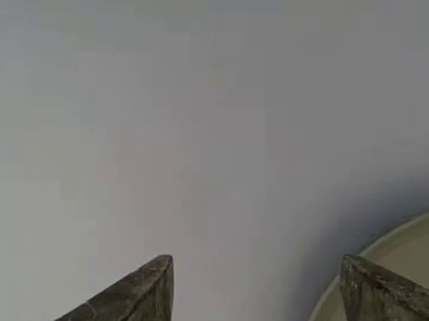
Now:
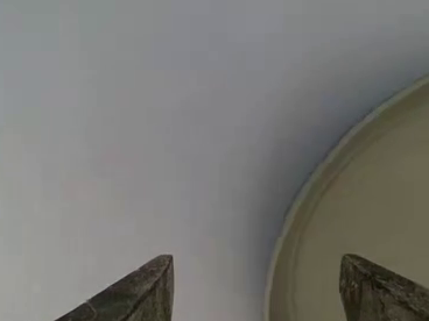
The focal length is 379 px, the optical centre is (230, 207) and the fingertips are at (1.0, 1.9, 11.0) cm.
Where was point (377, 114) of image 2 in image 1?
[395, 232]
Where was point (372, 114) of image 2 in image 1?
[391, 232]
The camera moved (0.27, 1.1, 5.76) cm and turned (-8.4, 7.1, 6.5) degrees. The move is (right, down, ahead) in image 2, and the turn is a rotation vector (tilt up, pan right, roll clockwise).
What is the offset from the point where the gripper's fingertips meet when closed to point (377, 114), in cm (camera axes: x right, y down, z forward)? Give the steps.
In image 1: (395, 232)
Lens distortion: small
Corrected for the turn = (395, 232) rotated by (8.4, -7.1, -6.5) degrees = (341, 161)
Disparity in y = 161 - 114 = 47 px
Pixels from centre = 161 - 207 = -46 px
Depth = (focal length · move down - pixels from centre · move ahead) / disparity = (379 · 1.1 - (-46) · 5.76) / 47 = (416.9 - (-264.96)) / 47 = 681.86 / 47 = 14.5 cm
Right of the camera = (x - centre x) · depth / focal length = (377 - 230) · 14.5 / 379 = 5.6 cm
Down from the camera = (y - centre y) · depth / focal length = (114 - 207) · 14.5 / 379 = -3.6 cm
Offset = (right, down, depth) - fingertips = (5.6, -3.6, 14.5) - (1.0, 1.9, 11.0) = (4.6, -5.5, 3.5) cm
Would closing now pinch that exact spot? no
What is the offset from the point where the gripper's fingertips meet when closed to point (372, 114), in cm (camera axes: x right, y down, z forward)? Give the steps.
In image 1: (391, 232)
Lens distortion: small
Corrected for the turn = (391, 232) rotated by (8.4, -7.1, -6.5) degrees = (337, 161)
Disparity in y = 161 - 114 = 47 px
Pixels from centre = 161 - 207 = -46 px
Depth = (focal length · move down - pixels from centre · move ahead) / disparity = (379 · 1.1 - (-46) · 5.76) / 47 = (416.9 - (-264.96)) / 47 = 681.86 / 47 = 14.5 cm
Right of the camera = (x - centre x) · depth / focal length = (372 - 230) · 14.5 / 379 = 5.4 cm
Down from the camera = (y - centre y) · depth / focal length = (114 - 207) · 14.5 / 379 = -3.6 cm
Offset = (right, down, depth) - fingertips = (5.4, -3.6, 14.5) - (1.0, 1.9, 11.0) = (4.4, -5.5, 3.5) cm
Would closing now pinch that exact spot? no
